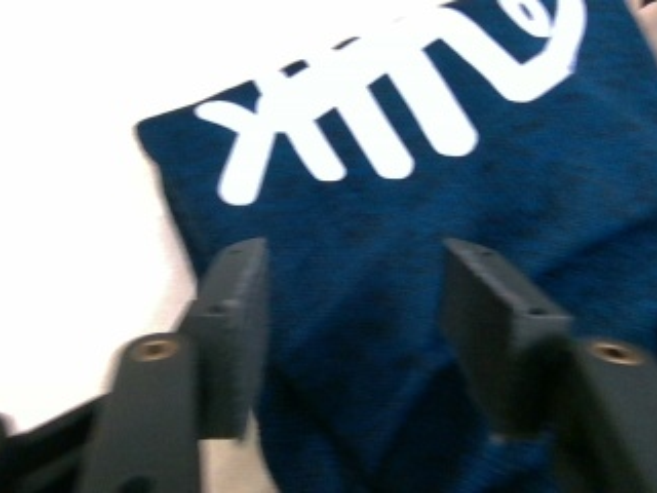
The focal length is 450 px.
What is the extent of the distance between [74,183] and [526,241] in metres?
0.169

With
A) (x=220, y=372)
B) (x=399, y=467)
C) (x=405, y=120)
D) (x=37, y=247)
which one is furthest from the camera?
(x=405, y=120)

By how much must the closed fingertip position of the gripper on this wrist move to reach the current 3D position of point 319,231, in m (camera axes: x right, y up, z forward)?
(-0.010, 0.013, 0.045)

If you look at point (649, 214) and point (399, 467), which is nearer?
point (399, 467)

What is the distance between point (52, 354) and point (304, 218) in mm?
97

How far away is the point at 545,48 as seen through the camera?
0.200m

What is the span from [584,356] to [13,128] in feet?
0.662

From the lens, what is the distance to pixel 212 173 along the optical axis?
165 mm

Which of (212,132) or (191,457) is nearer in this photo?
(191,457)

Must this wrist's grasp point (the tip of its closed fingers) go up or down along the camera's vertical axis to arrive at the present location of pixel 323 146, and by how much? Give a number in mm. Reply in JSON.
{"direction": "up", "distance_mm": 46}

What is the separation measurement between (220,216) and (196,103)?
0.189 ft

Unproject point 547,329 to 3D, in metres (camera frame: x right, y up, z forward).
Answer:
(0.034, -0.013, 0.070)

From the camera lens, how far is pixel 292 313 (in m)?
0.141

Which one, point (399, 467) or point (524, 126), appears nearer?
point (399, 467)

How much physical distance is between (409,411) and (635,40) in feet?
0.673

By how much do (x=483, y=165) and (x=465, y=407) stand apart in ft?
0.309

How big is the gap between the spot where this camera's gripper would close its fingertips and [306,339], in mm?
32

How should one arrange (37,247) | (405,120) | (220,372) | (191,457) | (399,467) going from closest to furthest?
1. (191,457)
2. (220,372)
3. (399,467)
4. (37,247)
5. (405,120)

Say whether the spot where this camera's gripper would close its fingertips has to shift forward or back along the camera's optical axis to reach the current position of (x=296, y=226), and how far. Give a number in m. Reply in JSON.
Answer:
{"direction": "forward", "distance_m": 0.045}

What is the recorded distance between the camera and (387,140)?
177 millimetres

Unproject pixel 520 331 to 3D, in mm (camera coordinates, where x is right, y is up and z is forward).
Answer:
(30, -13, 70)

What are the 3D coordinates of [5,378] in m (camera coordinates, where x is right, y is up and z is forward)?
(-0.106, -0.043, 0.141)

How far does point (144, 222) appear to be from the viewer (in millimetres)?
165

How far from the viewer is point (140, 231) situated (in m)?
0.164

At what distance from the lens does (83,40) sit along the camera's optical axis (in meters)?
0.188

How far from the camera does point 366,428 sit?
0.122 m

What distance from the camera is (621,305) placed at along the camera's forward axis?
0.146 metres
